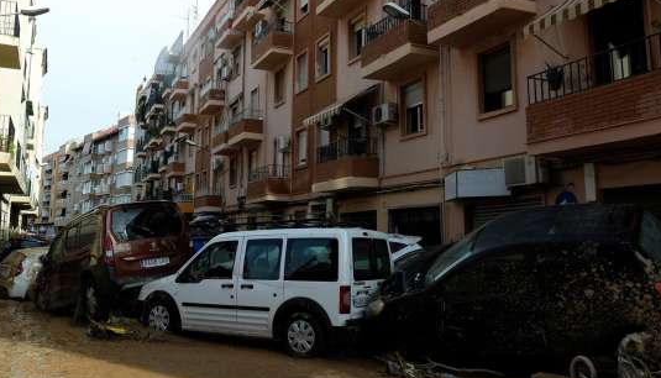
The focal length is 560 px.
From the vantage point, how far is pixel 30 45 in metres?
28.7

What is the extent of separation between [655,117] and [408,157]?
24.1 ft

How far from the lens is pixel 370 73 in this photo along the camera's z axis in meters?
15.7

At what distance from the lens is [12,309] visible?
12.0m

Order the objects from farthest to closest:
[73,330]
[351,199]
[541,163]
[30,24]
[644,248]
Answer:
[30,24] → [351,199] → [541,163] → [73,330] → [644,248]

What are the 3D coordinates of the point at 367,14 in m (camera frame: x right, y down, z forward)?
(1.16, -5.55, 17.85)

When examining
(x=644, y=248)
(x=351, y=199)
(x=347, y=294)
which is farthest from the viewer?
(x=351, y=199)

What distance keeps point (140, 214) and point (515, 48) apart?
8.52m

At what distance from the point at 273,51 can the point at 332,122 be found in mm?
5841

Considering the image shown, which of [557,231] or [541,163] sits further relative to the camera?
[541,163]

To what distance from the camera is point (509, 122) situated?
1221 cm

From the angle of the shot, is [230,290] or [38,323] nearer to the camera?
[230,290]

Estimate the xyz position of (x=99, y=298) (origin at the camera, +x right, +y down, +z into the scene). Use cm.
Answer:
(-411, 194, 967)

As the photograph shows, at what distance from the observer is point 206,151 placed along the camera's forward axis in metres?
35.6

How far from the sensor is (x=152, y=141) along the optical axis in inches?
2064

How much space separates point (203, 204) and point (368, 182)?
1657 cm

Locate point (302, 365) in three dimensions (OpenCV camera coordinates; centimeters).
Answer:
(-35, 218, 683)

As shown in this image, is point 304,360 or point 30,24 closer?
point 304,360

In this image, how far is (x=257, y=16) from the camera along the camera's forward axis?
26.7m

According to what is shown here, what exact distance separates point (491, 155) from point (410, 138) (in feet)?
10.2

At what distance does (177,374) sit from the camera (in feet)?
20.0

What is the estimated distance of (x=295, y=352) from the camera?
7.29m

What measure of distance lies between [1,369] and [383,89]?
12.7 metres
